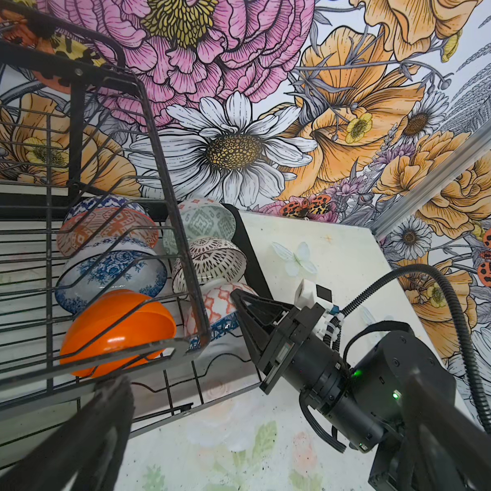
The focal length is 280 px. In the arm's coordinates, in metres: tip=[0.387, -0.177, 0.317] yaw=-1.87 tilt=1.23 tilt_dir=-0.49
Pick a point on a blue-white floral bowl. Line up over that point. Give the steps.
Blue-white floral bowl: pixel (111, 201)
Going straight down, the gripper lands at: (136, 461)
Gap right in the picture ≈ -0.112 m
Gap up in the picture ≈ 0.225 m
Picture right, in the arm's axes = (cos(yaw), sin(yaw)) = (cos(-1.87), sin(-1.87)) = (-0.295, -0.956)
Picture up, in the arm's axes = (-sin(yaw), cos(yaw)) = (0.956, -0.295)
Move = gap right × picture right + gap up × picture up = -0.112 × (-0.295, -0.956) + 0.225 × (0.956, -0.295) = (0.248, 0.041) m
Goal = tip + move = (0.387, -0.177) + (0.248, 0.041) = (0.635, -0.136) m
Distance to move = √(0.248² + 0.041²) = 0.251 m
Lined up to begin with (within 0.02 m)? 0.251 ≥ 0.02, so no
